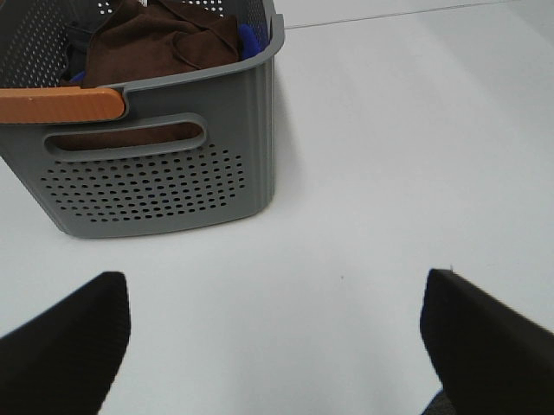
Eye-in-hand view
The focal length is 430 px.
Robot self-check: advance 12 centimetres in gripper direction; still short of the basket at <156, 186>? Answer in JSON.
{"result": true}

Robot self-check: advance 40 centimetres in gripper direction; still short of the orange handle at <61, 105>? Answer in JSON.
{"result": false}

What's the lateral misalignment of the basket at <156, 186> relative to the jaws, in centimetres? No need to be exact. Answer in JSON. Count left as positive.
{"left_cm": 10}

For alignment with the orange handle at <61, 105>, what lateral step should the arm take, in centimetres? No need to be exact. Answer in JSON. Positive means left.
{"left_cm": 14}

